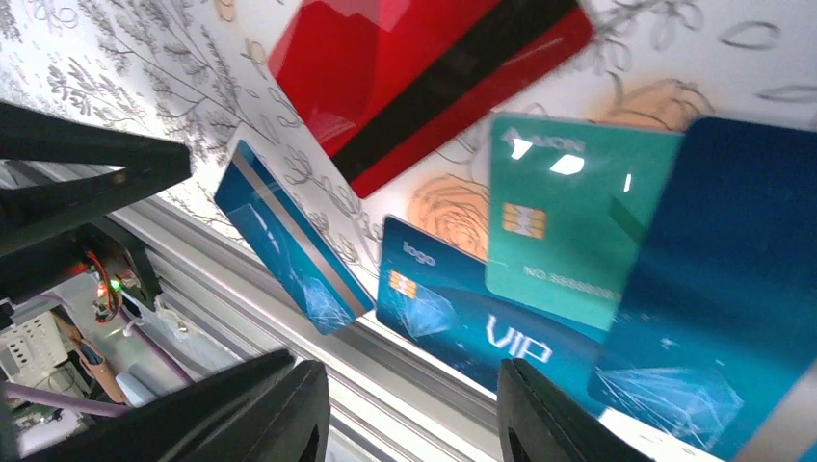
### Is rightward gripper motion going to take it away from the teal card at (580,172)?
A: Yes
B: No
B: No

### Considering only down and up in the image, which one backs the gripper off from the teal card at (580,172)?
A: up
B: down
B: down

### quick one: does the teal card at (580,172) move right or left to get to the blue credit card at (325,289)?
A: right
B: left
B: left

